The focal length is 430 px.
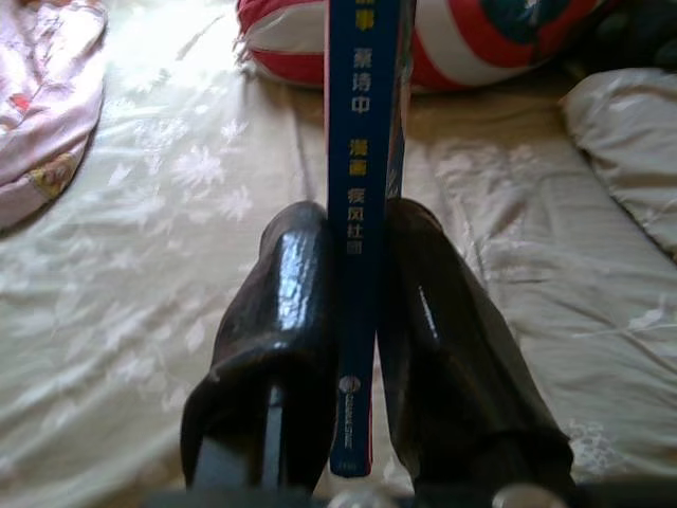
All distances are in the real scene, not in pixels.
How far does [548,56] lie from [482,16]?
0.181m

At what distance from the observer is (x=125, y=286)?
1.646 feet

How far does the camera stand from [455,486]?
69mm

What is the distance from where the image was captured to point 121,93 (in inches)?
30.11

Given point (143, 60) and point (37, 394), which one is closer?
point (37, 394)

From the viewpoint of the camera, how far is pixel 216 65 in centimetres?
84.8

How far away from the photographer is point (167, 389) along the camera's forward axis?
1.379 ft

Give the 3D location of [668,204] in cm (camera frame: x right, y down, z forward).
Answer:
(44.0, -6.2, 55.9)

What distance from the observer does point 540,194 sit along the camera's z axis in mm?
649

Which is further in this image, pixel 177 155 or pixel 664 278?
pixel 177 155

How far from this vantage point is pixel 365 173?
71 millimetres

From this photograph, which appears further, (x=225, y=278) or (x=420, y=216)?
(x=225, y=278)

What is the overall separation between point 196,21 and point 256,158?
52.3 centimetres

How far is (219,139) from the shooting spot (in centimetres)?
69.8

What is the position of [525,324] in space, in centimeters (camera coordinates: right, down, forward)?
(21.8, 8.5, 49.0)

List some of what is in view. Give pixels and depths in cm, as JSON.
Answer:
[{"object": "thin book", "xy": [364, 191], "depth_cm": 7.3}]

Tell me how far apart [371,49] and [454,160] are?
668 mm

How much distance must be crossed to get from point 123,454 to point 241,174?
404 millimetres
